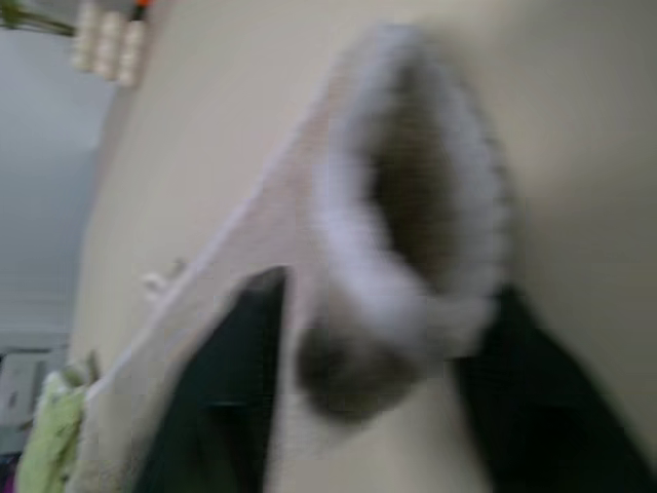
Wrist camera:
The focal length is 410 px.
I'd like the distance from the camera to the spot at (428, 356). roughly 0.066 m
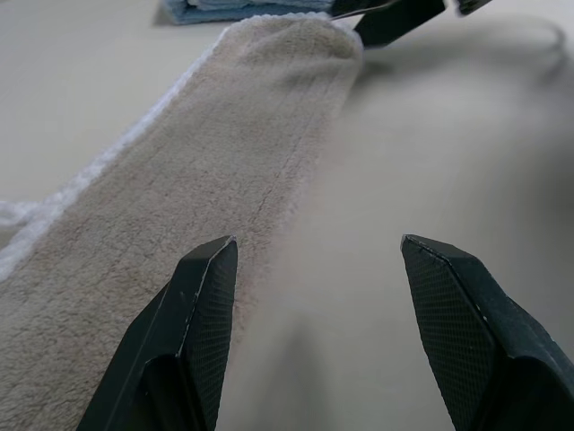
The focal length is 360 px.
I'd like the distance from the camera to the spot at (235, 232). roughly 0.151 m
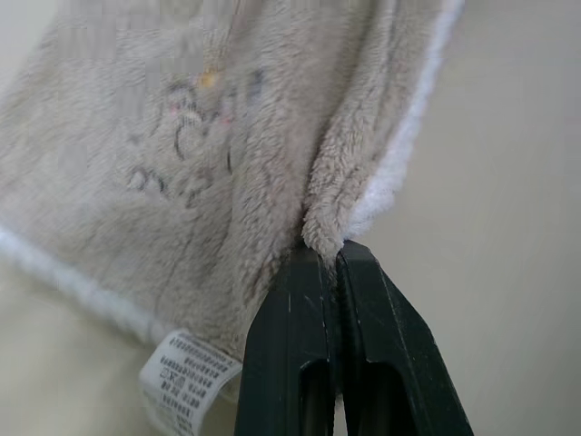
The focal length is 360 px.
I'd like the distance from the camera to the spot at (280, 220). roughly 0.088 m
